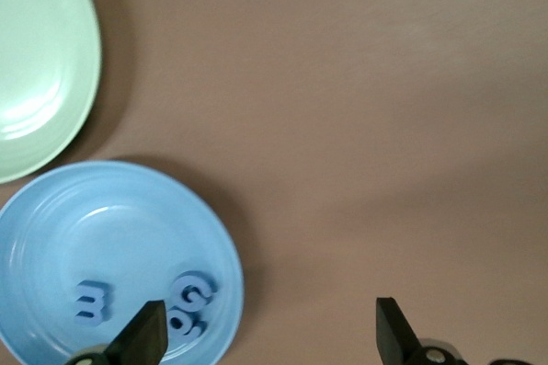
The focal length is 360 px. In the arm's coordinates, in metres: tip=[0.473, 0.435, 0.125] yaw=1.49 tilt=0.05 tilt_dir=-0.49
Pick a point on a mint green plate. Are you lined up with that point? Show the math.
Mint green plate: at (50, 34)
Going straight down, the gripper lands at: (284, 222)
Error right in the image ≈ -0.170 m
Error up in the image ≈ 0.148 m
Image right, in the arm's axes = (cos(yaw), sin(yaw)) = (cos(1.49), sin(1.49)) = (0.081, 0.997)
Image up, in the arm's axes = (-sin(yaw), cos(yaw)) = (-0.997, 0.081)
Move = error right × image right + error up × image up = -0.170 × (0.081, 0.997) + 0.148 × (-0.997, 0.081) = (-0.161, -0.158) m
Target = tip + move = (0.473, 0.435) + (-0.161, -0.158) = (0.312, 0.277) m
Length of the move = √((-0.161)² + (-0.158)²) = 0.226 m
Lined up (within 0.02 m)? 0.226 ≥ 0.02, so no
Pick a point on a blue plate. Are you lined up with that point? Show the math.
Blue plate: at (115, 228)
Going straight down, the gripper lands at: (284, 222)
Error right in the image ≈ -0.137 m
Error up in the image ≈ -0.002 m
Image right, in the arm's axes = (cos(yaw), sin(yaw)) = (cos(1.49), sin(1.49)) = (0.081, 0.997)
Image up, in the arm's axes = (-sin(yaw), cos(yaw)) = (-0.997, 0.081)
Move = error right × image right + error up × image up = -0.137 × (0.081, 0.997) + (-0.002) × (-0.997, 0.081) = (-0.009, -0.137) m
Target = tip + move = (0.473, 0.435) + (-0.009, -0.137) = (0.464, 0.298) m
Length of the move = √((-0.009)² + (-0.137)²) = 0.137 m
Lined up (within 0.02 m)? 0.137 ≥ 0.02, so no
